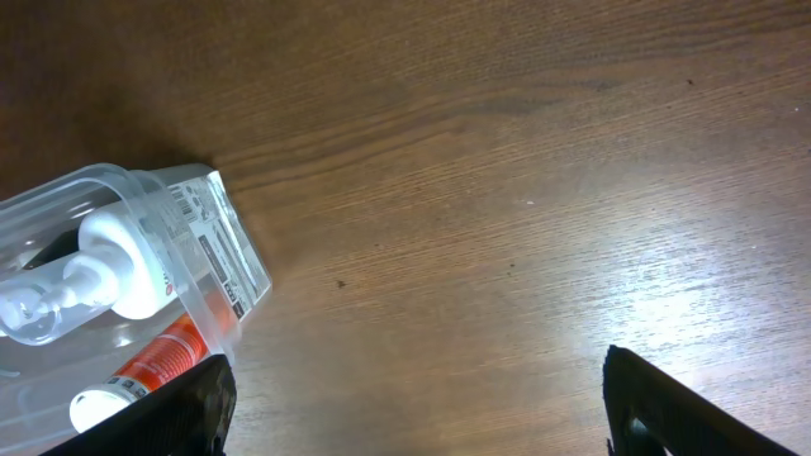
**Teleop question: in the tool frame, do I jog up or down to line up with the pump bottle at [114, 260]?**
In the gripper's own frame, the vertical direction toward the pump bottle at [114, 260] is down.

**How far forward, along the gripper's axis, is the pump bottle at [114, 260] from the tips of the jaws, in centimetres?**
The gripper's remaining advance to be level with the pump bottle at [114, 260] is 10.1 cm.

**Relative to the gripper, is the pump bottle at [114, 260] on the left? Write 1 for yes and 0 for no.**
1

